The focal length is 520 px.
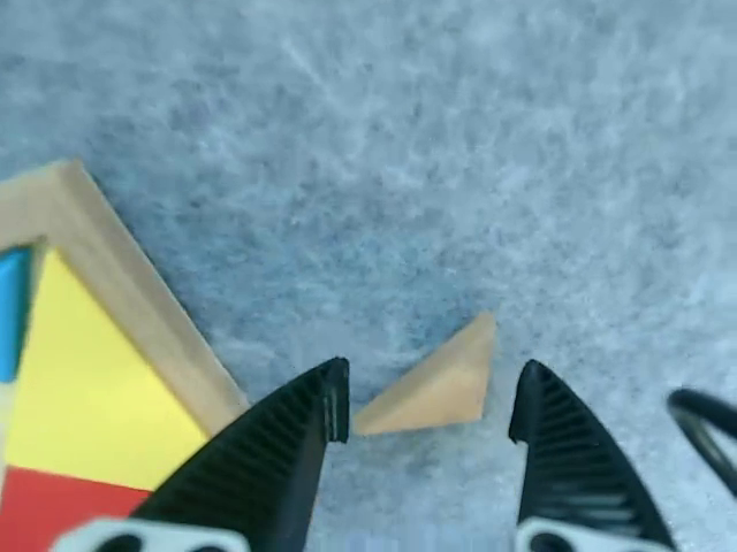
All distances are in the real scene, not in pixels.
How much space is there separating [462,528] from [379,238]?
12.7cm

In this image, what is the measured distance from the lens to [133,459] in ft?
0.453

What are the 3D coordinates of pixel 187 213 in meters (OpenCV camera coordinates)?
(-0.041, -0.013, 0.110)

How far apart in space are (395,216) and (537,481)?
0.193ft

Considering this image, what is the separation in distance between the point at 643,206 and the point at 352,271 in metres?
0.067

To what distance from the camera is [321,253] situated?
0.117 m

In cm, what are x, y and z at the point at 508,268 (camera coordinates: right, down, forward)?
(3.0, -0.2, 12.3)

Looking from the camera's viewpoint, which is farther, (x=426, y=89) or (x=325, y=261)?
(x=325, y=261)

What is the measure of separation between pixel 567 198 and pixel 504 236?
1.5 cm

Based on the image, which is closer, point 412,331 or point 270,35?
point 270,35

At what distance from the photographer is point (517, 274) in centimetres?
12.4

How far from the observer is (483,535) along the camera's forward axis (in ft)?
0.632

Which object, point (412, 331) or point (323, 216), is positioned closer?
point (323, 216)

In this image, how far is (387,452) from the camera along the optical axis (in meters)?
0.160

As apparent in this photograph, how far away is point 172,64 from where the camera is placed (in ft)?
0.306

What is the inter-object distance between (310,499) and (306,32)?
87mm

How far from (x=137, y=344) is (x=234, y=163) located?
0.155 ft

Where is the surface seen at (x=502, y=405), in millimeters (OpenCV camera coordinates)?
(35, 38, 151)

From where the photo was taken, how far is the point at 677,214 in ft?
0.387

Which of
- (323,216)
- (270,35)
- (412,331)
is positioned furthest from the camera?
(412,331)

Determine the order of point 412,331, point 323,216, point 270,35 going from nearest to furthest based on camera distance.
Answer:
point 270,35
point 323,216
point 412,331

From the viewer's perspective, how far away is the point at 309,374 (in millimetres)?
118

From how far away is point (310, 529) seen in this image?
18.3 cm
